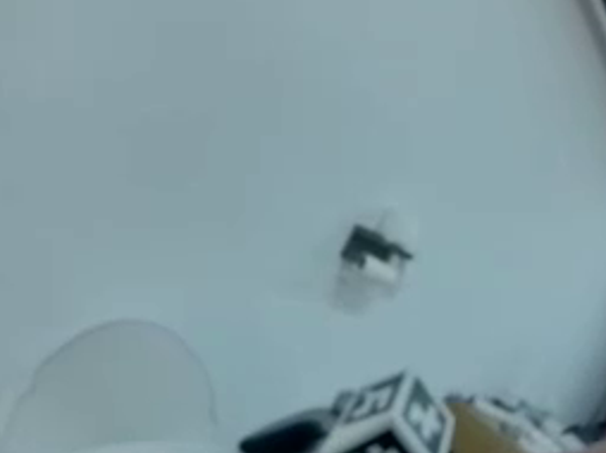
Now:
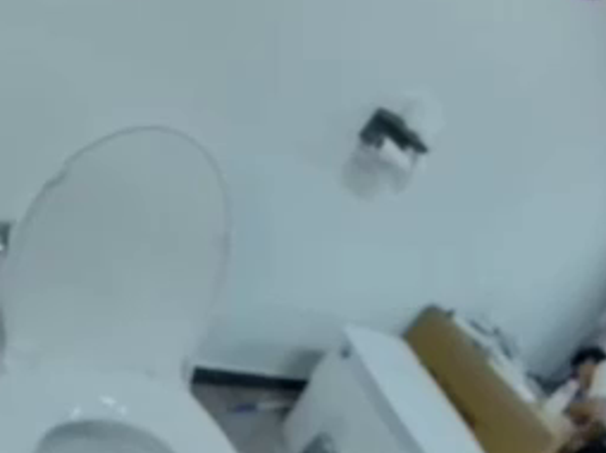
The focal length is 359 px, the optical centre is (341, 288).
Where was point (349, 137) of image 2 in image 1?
[329, 260]
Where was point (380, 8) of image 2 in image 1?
[334, 126]
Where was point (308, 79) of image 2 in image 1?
[275, 215]
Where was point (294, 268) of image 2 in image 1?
[298, 397]
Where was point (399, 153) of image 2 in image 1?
[383, 267]
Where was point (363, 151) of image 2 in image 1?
[347, 271]
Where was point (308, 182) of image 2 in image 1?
[296, 313]
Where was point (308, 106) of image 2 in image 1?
[280, 240]
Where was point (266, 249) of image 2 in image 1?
[264, 386]
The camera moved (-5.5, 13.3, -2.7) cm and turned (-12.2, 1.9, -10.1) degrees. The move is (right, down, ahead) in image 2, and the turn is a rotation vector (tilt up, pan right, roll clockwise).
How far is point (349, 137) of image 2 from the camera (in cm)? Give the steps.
Same point in image 1: (329, 260)
Lens distortion: too large to triangulate
Estimated depth ≈ 92.5 cm
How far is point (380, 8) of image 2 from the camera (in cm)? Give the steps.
Same point in image 1: (334, 126)
Lens distortion: too large to triangulate
Estimated depth ≈ 73.7 cm
